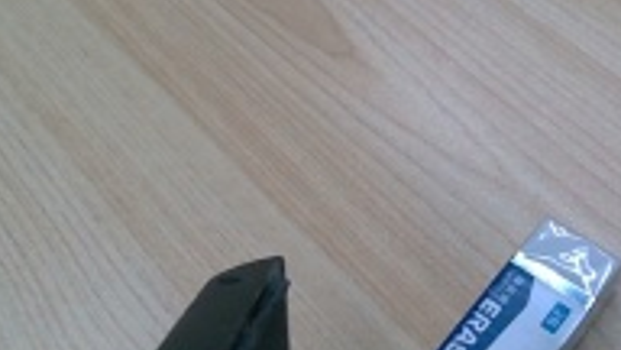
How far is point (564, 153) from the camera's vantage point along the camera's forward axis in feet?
0.482

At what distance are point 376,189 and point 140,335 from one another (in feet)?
0.187

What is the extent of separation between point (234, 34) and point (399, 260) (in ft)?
0.258

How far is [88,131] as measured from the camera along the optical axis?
0.180 m

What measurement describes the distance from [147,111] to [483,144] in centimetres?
8.1

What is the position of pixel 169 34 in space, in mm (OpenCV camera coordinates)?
(-35, -36, 193)

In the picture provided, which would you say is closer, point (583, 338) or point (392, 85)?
point (583, 338)

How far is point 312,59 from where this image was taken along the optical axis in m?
0.177

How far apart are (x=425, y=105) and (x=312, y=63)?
0.102 feet

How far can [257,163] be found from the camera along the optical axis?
16.3cm

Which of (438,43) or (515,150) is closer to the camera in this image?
(515,150)

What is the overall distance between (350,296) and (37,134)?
0.091 meters

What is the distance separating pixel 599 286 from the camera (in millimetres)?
118

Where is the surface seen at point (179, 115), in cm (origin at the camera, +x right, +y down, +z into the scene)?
(-3.0, -1.4, 17.6)

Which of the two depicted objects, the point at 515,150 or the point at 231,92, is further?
the point at 231,92

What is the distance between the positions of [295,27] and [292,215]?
55 mm

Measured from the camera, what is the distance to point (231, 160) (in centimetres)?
16.5

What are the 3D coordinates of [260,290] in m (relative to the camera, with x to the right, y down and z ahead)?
(-0.006, 0.014, 0.089)

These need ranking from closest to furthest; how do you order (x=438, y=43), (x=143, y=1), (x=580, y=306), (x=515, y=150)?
(x=580, y=306)
(x=515, y=150)
(x=438, y=43)
(x=143, y=1)

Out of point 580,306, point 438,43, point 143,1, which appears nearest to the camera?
point 580,306

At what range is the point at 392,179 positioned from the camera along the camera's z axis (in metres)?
0.153

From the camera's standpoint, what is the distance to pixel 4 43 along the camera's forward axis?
0.203m

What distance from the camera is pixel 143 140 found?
0.174m
